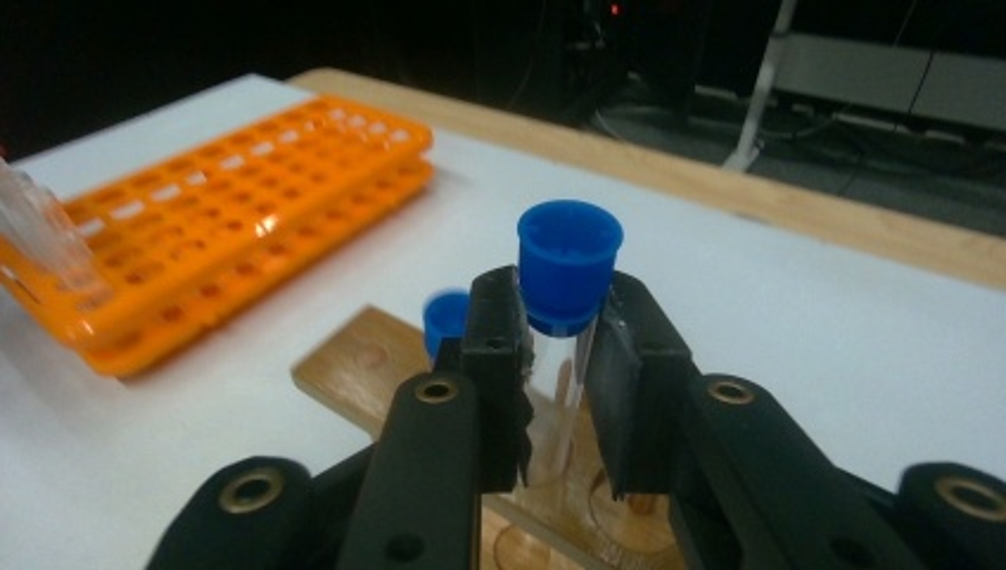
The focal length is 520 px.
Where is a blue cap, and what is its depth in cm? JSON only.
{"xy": [568, 231], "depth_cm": 7.1}
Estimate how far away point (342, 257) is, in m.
0.333
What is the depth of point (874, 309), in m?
0.286
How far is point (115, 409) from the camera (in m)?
0.249
